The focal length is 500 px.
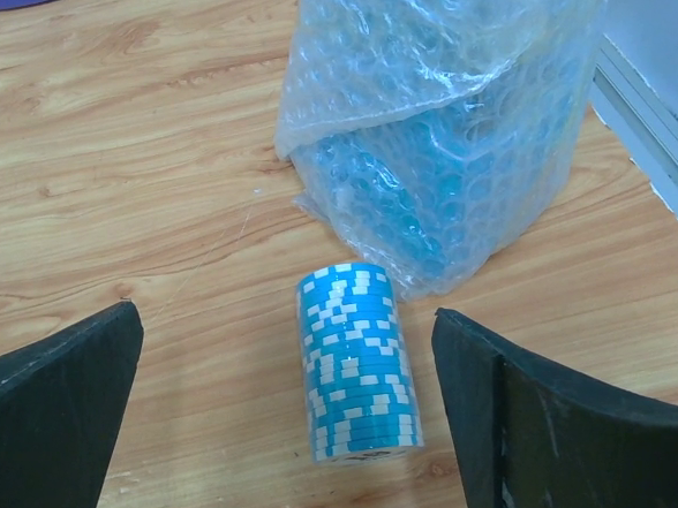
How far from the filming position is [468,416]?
0.386 ft

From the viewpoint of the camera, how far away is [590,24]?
0.169 meters

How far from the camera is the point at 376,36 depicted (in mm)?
161

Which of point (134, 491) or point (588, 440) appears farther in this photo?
point (134, 491)

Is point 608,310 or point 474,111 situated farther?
point 608,310

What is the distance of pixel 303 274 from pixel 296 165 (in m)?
0.053

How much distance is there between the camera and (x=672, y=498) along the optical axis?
0.190 ft

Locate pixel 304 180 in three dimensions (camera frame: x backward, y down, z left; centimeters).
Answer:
(-23.7, -3.5, 1.7)

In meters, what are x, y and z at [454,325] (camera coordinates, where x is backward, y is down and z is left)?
(-0.129, 0.018, -0.029)

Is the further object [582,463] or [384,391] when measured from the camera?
[384,391]

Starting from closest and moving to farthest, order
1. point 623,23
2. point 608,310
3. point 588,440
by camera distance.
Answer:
1. point 588,440
2. point 608,310
3. point 623,23

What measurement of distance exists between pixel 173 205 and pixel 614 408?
224 mm

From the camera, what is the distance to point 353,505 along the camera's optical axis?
0.184m

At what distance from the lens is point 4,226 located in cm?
25.0

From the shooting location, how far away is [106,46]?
31.8 centimetres

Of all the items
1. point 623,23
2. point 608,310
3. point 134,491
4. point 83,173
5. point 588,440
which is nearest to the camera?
point 588,440

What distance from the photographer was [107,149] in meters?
0.273

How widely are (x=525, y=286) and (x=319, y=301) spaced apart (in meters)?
0.099

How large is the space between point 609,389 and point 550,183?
0.482 feet

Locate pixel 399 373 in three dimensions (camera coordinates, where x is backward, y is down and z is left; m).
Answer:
(-0.173, 0.041, -0.021)

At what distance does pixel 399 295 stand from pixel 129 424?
0.414ft

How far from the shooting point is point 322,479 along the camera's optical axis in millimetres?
188

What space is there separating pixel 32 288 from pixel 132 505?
11.7 cm
